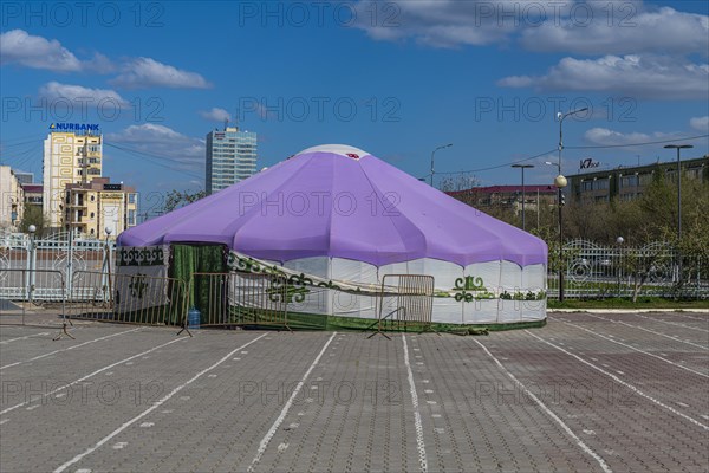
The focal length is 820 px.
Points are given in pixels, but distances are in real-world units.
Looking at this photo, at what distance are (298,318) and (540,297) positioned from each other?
6.96m

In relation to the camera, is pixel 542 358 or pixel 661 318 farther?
pixel 661 318

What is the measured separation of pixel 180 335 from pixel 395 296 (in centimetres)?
530

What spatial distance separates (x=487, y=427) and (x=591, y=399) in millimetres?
2752

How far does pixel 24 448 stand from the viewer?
327 inches

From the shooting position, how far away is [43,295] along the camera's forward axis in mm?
28094

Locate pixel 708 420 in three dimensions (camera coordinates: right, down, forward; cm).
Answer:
(446, 232, 1040)

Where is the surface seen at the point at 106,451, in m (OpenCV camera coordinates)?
(-2.48, 2.15, 8.27)

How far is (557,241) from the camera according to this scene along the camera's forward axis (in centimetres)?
3192

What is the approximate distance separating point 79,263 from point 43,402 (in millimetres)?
23980

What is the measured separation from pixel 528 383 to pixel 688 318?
52.5 ft

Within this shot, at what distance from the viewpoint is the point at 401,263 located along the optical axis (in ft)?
67.8

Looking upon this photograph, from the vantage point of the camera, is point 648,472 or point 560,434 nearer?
point 648,472

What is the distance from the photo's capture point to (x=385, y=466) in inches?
310

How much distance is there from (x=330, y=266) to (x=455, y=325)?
356 cm

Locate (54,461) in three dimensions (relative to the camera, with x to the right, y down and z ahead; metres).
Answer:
(-2.84, 2.13, 7.82)

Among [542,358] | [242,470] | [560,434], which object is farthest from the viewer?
[542,358]

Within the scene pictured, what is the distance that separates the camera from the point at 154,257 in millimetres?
22000

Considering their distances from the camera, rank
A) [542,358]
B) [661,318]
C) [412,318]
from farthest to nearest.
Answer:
[661,318] > [412,318] > [542,358]

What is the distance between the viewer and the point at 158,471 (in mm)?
7566

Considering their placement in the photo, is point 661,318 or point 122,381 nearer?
point 122,381

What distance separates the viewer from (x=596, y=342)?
19344 millimetres

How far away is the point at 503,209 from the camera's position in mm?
61312
